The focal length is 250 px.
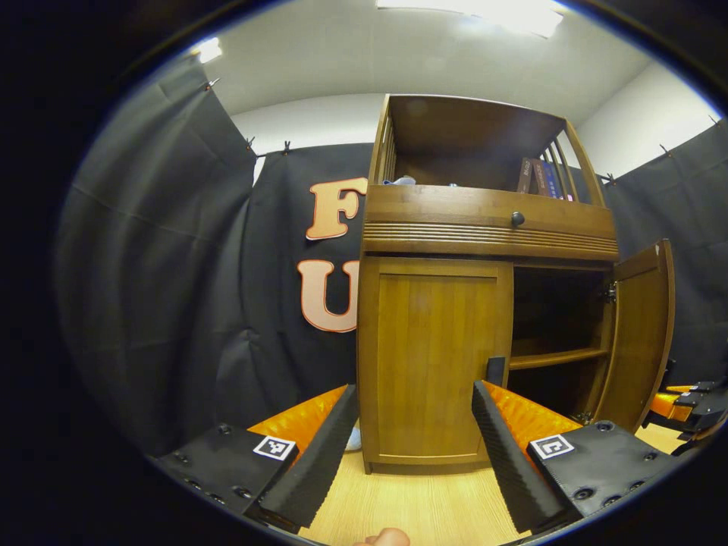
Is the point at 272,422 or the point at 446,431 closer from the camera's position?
the point at 272,422

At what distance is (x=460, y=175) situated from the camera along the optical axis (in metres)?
0.802

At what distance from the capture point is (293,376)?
982 millimetres

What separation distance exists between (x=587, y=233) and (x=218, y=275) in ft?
3.809

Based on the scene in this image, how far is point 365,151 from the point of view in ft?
3.518

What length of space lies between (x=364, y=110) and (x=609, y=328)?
1.747 metres

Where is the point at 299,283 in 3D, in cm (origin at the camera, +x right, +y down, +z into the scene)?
(-27.3, 4.7, 99.2)

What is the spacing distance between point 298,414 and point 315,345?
90.9 centimetres

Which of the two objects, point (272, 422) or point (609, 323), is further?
point (609, 323)

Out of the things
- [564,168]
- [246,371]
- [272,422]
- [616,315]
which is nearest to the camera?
[272,422]

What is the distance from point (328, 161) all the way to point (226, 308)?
0.885 m

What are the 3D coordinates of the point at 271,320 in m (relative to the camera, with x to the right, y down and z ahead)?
(-0.412, 0.227, 0.989)

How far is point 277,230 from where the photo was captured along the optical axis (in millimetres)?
1051

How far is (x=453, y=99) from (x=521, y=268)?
1.968 feet

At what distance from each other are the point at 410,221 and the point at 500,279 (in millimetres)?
196

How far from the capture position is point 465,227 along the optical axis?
38.9 cm

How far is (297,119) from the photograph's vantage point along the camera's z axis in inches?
51.94

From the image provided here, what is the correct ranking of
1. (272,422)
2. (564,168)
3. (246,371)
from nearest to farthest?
1. (272,422)
2. (564,168)
3. (246,371)

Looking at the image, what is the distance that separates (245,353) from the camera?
87.8 cm

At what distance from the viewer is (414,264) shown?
40.3cm

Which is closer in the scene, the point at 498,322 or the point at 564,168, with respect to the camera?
the point at 498,322

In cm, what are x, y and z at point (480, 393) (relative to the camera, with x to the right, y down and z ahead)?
(6.7, 8.3, 11.7)

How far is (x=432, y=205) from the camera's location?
1.348ft
